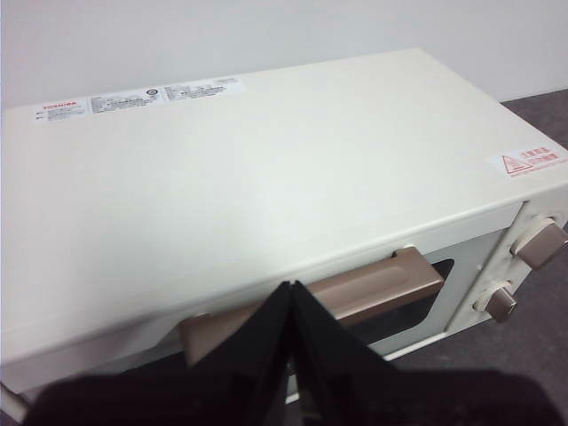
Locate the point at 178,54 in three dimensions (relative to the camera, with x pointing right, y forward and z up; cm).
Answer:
(-13.1, 47.4, 18.6)

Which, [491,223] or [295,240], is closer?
[295,240]

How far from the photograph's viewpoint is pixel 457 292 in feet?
1.025

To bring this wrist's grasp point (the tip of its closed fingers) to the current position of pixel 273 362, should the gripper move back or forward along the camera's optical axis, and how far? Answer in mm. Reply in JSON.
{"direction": "back", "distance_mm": 33}

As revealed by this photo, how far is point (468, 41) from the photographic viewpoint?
62.3 centimetres

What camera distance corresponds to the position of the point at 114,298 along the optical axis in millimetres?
183

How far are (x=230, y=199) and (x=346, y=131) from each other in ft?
0.344

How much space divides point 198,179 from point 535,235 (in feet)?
0.762

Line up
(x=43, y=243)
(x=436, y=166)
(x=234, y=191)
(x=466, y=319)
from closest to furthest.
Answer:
(x=43, y=243) < (x=234, y=191) < (x=436, y=166) < (x=466, y=319)

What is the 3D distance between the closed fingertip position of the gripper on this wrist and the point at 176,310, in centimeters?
8.2

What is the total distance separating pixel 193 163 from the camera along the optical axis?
0.836 feet

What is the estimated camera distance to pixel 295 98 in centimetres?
31.8

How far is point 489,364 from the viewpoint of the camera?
0.385 metres

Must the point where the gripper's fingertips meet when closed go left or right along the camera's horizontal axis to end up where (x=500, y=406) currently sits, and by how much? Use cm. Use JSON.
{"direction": "right", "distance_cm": 2.6}

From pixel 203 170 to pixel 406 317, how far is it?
0.189 m

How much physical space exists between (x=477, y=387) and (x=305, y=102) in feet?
0.928

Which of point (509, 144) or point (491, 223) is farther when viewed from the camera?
point (509, 144)

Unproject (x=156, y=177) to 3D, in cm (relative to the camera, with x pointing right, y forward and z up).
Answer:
(-8.1, 24.4, 2.2)

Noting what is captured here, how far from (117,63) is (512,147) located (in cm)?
40.9

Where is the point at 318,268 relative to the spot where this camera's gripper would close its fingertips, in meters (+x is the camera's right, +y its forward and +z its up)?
(0.013, 0.082, 0.002)

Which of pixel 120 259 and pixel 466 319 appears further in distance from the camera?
pixel 466 319

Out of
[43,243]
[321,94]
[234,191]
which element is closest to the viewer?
[43,243]

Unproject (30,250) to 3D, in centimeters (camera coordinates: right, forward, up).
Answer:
(-12.9, 20.1, -1.8)

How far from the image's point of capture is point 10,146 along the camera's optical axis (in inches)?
10.25

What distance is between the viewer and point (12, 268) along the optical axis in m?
0.192

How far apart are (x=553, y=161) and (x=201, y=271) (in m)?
0.234

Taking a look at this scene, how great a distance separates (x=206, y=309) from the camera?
0.626 ft
